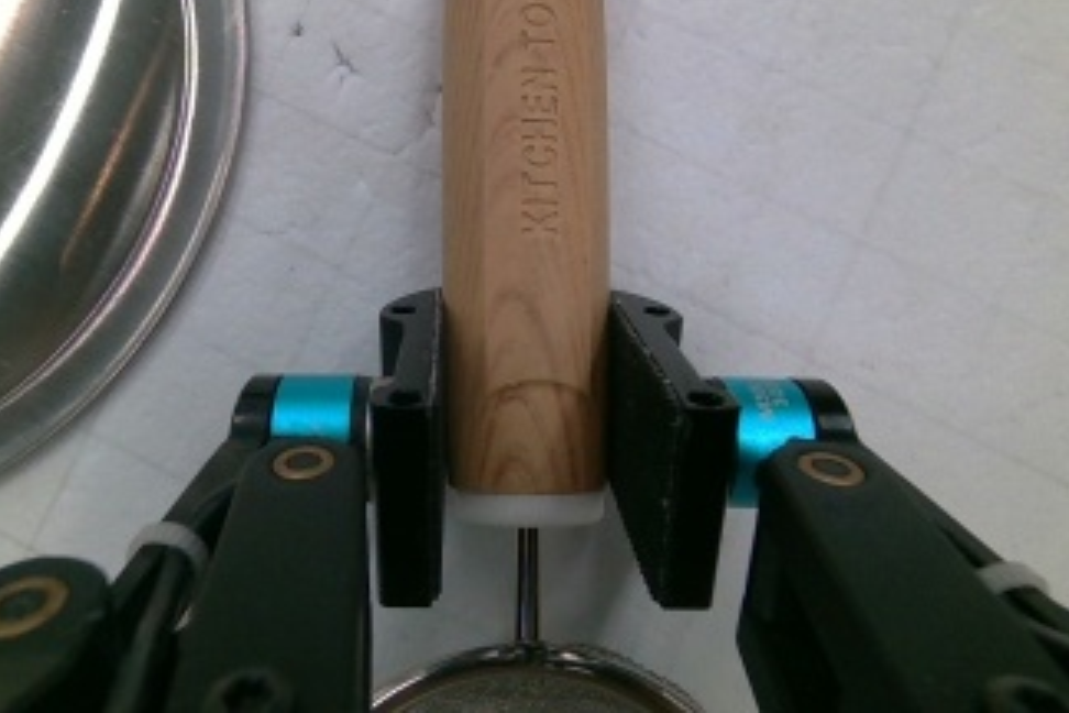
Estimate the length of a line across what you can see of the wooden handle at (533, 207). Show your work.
True size ≈ 1.9 cm
Edges: (447, 207), (605, 207)
Apparent size = 605 - 447 = 158 px
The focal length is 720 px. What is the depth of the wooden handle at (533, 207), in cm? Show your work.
Distance = focal length * true size / apparent size = 720 * 1.9 / 158 = 8.7 cm
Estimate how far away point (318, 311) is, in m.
0.111
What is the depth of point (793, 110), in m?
0.114
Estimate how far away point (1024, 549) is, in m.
0.110
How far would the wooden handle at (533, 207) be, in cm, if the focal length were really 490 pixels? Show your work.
Distance = focal length * true size / apparent size = 490 * 1.9 / 158 = 5.9 cm
